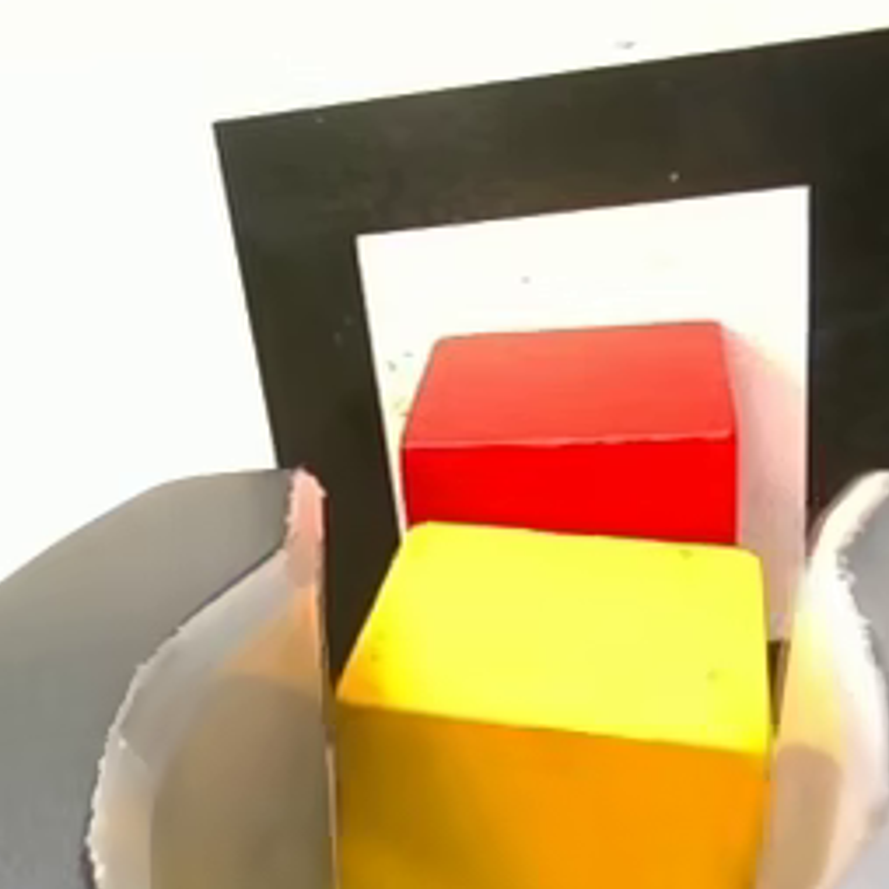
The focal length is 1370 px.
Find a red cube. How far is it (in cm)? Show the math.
Position in the image: (589, 428)
Edge pixels: (404, 434), (736, 434)
Apparent size = 736 - 404 = 332 px
True size ≈ 4.0 cm
Depth = focal length × true size / apparent size = 1370 × 4.0 / 332 = 16.5 cm
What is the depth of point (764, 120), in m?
0.176
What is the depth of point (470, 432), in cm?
16.8
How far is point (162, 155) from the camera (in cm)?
19.5
